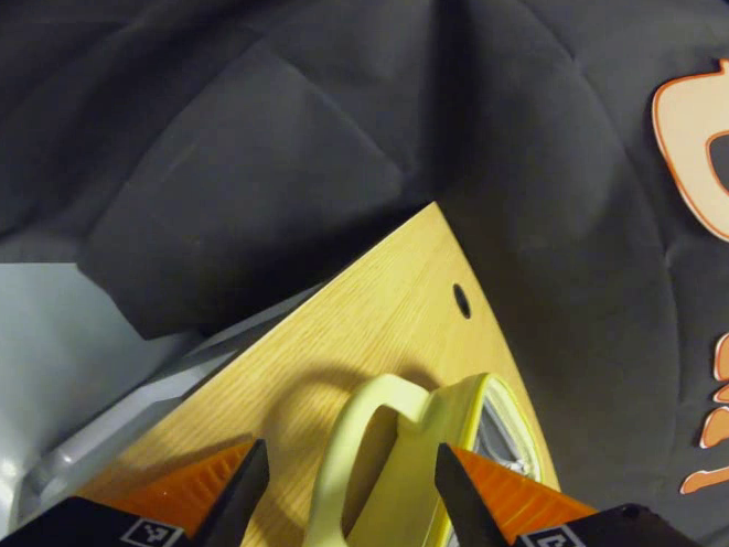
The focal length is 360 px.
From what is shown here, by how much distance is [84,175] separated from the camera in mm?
456

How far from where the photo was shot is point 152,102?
0.41 m

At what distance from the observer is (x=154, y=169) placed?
0.52 metres

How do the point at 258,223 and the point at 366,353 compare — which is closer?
the point at 366,353

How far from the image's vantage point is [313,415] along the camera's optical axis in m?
0.19

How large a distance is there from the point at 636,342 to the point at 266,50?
2.713 feet

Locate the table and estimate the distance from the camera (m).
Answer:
[401, 318], 0.334 m

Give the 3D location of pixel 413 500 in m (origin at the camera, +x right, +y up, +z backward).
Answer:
(0.026, -0.129, -0.143)

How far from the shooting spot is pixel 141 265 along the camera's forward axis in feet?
2.08

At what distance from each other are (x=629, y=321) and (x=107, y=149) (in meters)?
0.95

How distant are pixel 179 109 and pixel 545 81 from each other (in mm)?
563

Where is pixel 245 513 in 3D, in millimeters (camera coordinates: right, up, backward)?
(-43, -96, -93)

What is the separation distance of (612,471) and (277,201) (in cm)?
109.0

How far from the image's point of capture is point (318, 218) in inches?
24.88

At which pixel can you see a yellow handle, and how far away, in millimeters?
(342, 473), 131 millimeters

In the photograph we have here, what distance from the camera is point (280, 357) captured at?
0.620ft

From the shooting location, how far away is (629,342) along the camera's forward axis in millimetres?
503

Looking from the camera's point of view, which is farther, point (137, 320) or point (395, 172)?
point (137, 320)

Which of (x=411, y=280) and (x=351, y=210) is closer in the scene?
(x=411, y=280)
